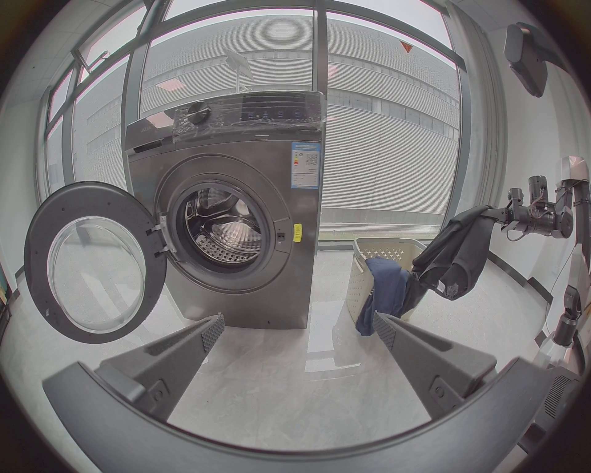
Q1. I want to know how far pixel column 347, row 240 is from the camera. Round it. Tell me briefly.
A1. Approximately 133 cm.

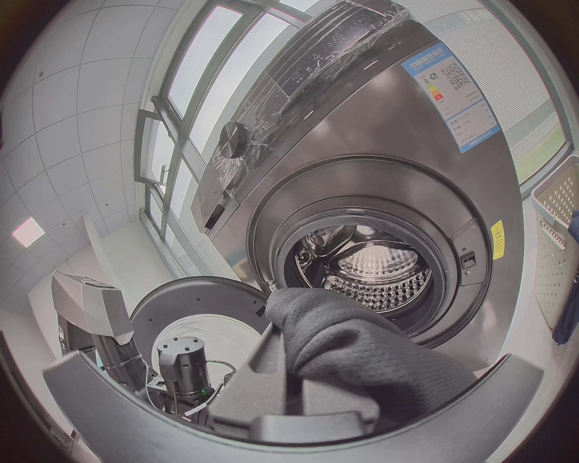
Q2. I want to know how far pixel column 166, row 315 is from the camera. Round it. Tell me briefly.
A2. Approximately 26 cm.

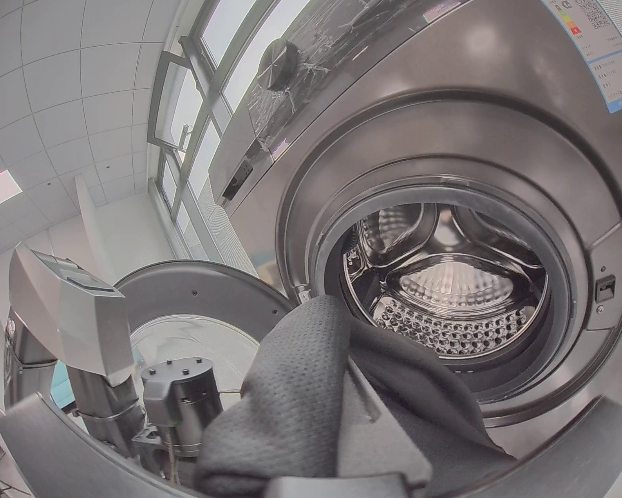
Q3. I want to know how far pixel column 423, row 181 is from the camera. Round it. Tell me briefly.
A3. Approximately 15 cm.

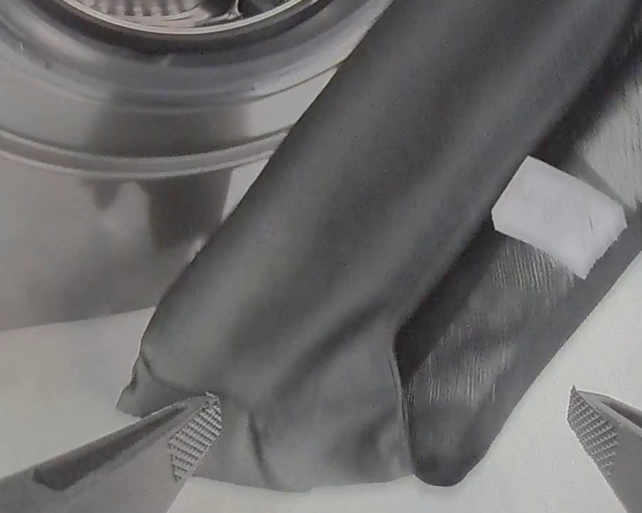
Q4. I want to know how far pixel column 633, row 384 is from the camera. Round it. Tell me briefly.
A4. Approximately 77 cm.

